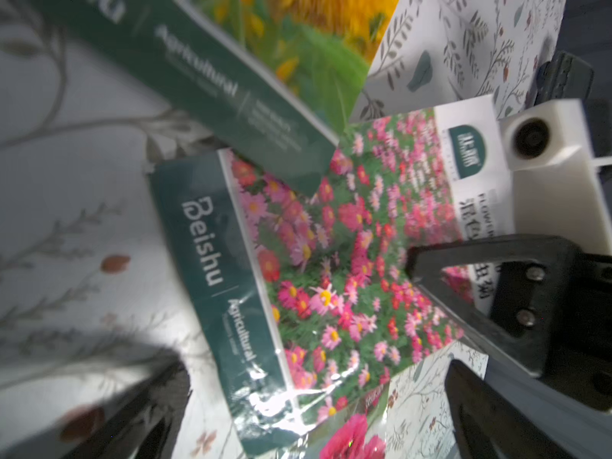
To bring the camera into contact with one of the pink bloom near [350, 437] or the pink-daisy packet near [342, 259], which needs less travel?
the pink-daisy packet
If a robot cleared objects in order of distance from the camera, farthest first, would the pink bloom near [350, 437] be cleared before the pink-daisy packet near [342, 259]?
yes
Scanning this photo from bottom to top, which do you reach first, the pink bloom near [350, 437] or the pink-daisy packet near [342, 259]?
the pink bloom
